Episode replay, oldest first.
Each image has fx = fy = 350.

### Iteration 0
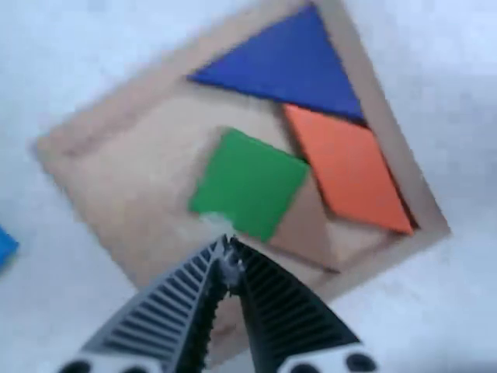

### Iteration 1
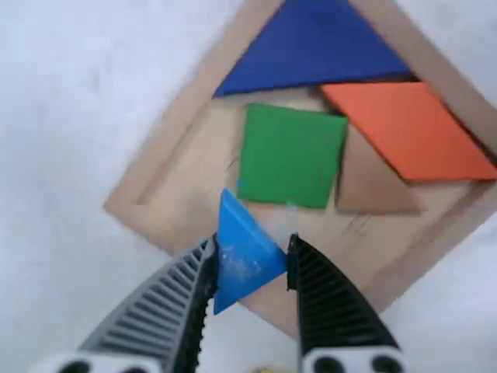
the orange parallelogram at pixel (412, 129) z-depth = 12.6 cm.
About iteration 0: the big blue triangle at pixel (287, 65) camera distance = 12.2 cm.
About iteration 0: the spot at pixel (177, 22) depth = 12.7 cm.
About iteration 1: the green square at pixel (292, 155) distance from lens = 13.1 cm.
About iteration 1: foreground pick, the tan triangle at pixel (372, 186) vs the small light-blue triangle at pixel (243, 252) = The small light-blue triangle.
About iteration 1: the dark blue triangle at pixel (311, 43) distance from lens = 11.7 cm.
